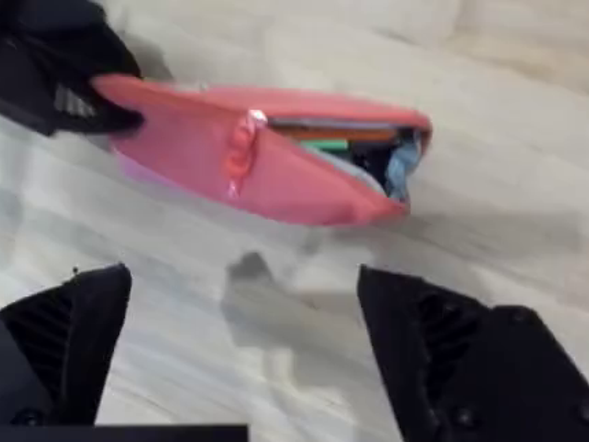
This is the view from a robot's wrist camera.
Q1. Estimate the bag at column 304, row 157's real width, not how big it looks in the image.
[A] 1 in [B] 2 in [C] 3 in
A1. [C] 3 in

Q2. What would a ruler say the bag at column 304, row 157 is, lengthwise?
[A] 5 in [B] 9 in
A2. [B] 9 in

